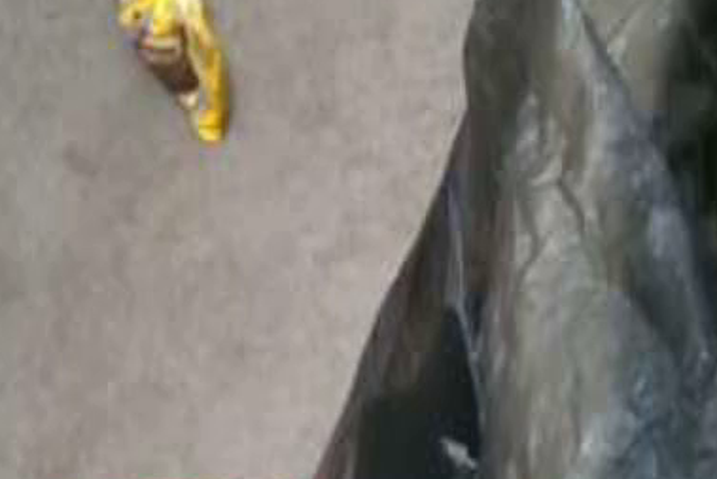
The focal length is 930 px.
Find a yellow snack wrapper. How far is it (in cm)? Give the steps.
Location: (163, 14)
Edges: (146, 61), (209, 20)
Size in the image = √((209 - 146)² + (61 - 20)²) = 75 px
Actual size ≈ 6.1 cm
Distance from the camera = focal length × actual size / size in the image = 930 × 6.1 / 75 = 75.6 cm
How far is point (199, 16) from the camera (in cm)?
75.4
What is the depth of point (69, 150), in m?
0.738
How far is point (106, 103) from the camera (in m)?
0.763
